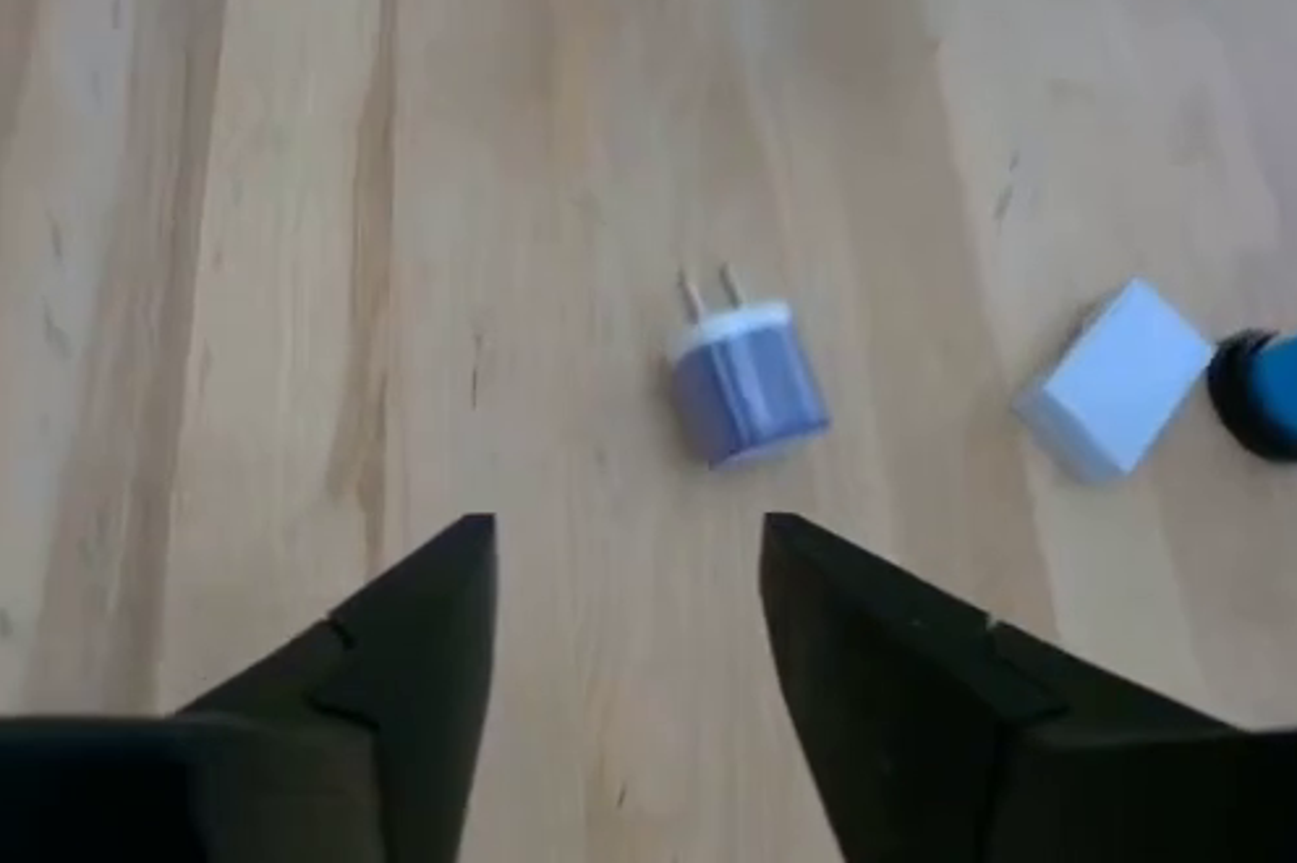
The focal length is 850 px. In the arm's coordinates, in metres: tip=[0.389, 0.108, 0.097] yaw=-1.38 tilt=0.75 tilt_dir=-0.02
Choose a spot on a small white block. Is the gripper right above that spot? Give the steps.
Small white block: at (1096, 409)
Going straight down, the gripper lands at: (509, 632)
Error right in the image ≈ 0.170 m
Error up in the image ≈ 0.065 m
Image right, in the arm's axes = (cos(yaw), sin(yaw)) = (cos(-1.38), sin(-1.38)) = (0.190, -0.982)
Image up, in the arm's axes = (-sin(yaw), cos(yaw)) = (0.982, 0.190)
Move = error right × image right + error up × image up = 0.170 × (0.190, -0.982) + 0.065 × (0.982, 0.190) = (0.096, -0.155) m
Goal = tip + move = (0.389, 0.108) + (0.096, -0.155) = (0.485, -0.047) m
Length of the move = √(0.096² + (-0.155)²) = 0.182 m
Lined up (within 0.02 m)? 0.182 ≥ 0.02, so no
